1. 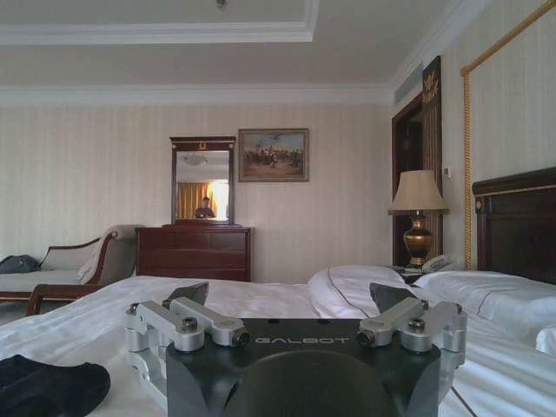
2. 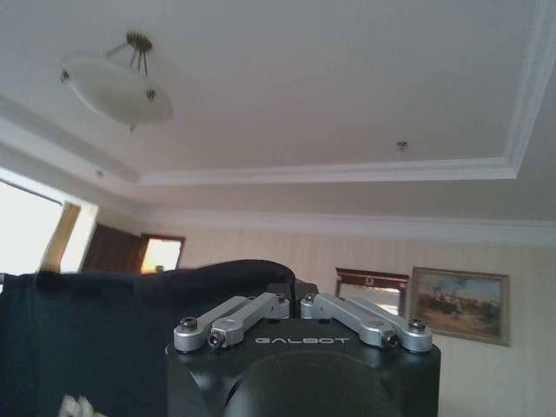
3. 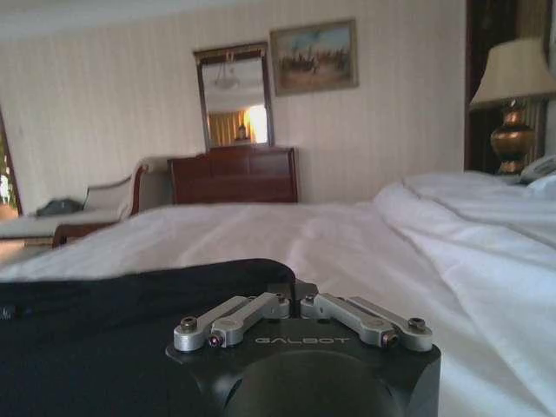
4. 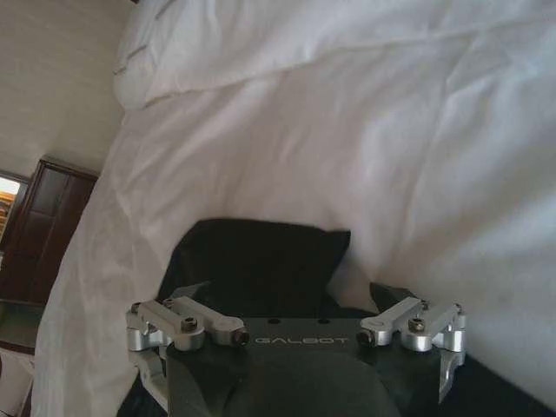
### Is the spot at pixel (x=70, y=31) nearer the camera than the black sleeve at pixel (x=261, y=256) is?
No.

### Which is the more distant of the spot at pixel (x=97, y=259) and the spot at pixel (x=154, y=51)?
The spot at pixel (x=97, y=259).

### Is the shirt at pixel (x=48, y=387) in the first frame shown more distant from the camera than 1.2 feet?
Yes.

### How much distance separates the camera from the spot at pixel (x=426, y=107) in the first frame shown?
9.4 feet.

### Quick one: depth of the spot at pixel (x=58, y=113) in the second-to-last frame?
12.0 feet.

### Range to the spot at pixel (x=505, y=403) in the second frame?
8.4 feet.

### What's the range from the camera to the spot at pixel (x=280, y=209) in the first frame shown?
12.6 feet.

